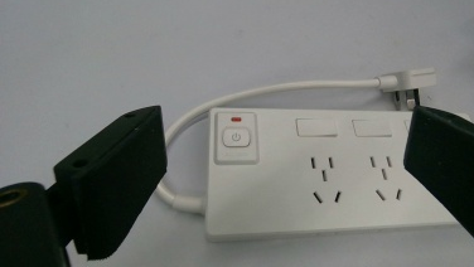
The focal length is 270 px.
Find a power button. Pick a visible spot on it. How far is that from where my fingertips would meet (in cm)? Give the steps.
Where the fingertips would meet: at (291, 120), depth ≈ 11.2 cm
Power button: at (236, 136), depth ≈ 18.3 cm
Forward = object depth − fingertip depth = 18.3 − 11.2 = 7.1 cm
Right of the fingertips ≈ -3.1 cm
Down from the fingertips ≈ 1.2 cm
Straight-line distance = √(forward² + right² + down²) = √(7.1² + (-3.1)² + 1.2²) = 7.8 cm
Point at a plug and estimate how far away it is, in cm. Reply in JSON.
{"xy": [404, 82], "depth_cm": 22.8}
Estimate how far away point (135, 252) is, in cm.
16.6
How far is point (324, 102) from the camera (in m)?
0.243
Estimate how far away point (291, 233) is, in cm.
16.4
